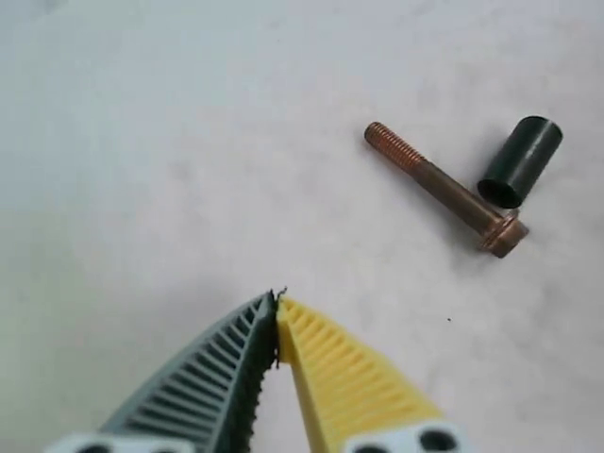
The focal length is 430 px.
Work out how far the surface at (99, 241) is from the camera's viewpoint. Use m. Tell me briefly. 0.184 metres, roughly.
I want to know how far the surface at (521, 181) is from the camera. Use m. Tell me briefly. That's 0.159 metres.
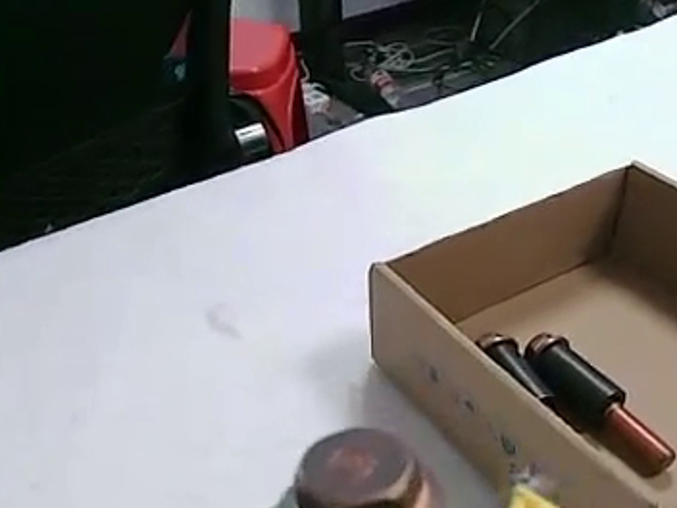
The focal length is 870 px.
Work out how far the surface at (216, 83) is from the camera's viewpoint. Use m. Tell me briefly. 0.722 metres, roughly.
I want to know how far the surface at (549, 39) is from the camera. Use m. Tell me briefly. That's 2.195 metres.
